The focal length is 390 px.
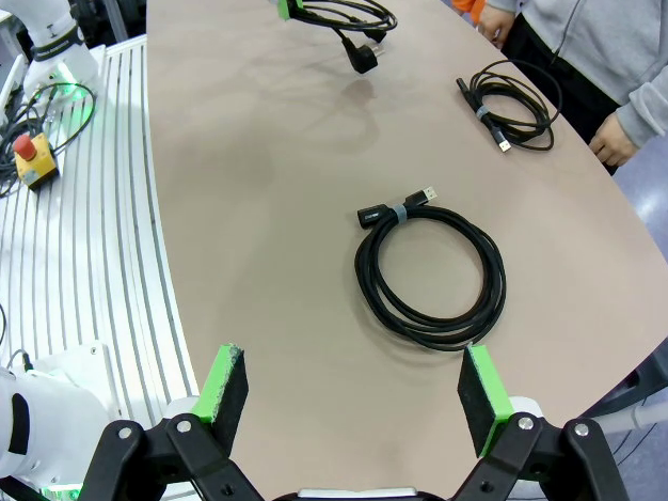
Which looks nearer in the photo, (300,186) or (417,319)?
(417,319)

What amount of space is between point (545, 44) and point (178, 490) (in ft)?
3.208

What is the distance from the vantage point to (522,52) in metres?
0.697

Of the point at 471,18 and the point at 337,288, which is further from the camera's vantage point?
the point at 471,18

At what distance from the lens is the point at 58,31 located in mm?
591

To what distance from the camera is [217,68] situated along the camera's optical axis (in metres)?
0.526

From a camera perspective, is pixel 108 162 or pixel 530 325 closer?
pixel 530 325

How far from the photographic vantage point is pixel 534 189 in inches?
17.29

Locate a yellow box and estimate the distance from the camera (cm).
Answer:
(30,159), 54.8 cm

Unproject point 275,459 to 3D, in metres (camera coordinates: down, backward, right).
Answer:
(0.173, -0.288, -0.049)

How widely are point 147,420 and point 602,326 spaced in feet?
1.826

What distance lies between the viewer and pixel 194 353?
329 millimetres

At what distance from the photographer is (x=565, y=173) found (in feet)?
1.502

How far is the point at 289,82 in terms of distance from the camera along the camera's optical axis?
510 millimetres

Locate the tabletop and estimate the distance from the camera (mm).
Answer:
[263,208], 405 mm

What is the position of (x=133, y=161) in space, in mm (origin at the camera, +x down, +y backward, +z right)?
(-160, -623, -359)

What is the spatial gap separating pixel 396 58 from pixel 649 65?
47.6cm

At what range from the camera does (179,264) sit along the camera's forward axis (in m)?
0.370

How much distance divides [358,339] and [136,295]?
1.135ft
